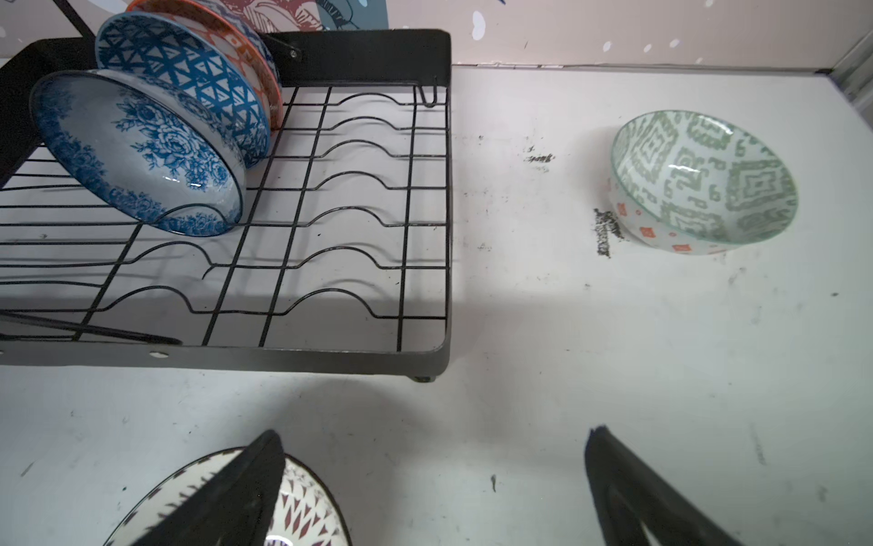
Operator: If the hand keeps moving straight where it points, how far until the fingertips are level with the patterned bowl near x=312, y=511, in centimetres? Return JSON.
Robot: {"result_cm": 2.9}
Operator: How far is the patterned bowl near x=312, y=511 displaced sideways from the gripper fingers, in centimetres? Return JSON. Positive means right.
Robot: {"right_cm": -6.3}
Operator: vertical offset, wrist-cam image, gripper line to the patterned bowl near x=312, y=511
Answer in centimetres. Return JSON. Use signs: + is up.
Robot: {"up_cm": -9.0}
